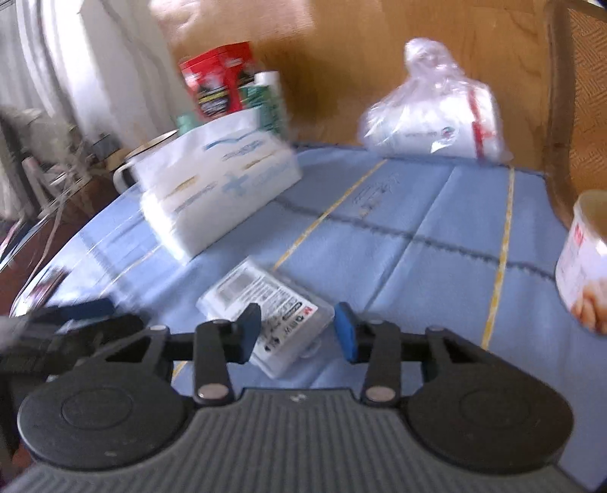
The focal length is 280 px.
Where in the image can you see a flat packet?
(266,311)

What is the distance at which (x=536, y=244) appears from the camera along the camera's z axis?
0.509ft

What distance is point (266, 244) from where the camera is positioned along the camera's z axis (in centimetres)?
23.7

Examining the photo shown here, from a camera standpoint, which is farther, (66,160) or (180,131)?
(66,160)

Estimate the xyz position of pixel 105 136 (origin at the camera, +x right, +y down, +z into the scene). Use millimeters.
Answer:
(-512, -280, 585)

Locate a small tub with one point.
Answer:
(584,262)

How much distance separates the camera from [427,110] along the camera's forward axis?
0.835 feet

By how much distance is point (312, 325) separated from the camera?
15.5cm

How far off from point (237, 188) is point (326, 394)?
0.226 metres

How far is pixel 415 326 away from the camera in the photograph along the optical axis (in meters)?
0.144

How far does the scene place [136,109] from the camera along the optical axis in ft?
1.911

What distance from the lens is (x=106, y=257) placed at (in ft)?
0.997

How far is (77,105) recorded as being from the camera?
0.646m

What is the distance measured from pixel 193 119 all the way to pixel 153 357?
46.5 cm

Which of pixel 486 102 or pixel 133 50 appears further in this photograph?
pixel 133 50

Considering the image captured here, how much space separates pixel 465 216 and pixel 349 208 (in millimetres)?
104

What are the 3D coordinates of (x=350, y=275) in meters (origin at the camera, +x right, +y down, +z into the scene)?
(0.036, 0.023, 0.187)

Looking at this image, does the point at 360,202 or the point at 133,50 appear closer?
the point at 360,202

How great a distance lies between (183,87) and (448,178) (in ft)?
1.960
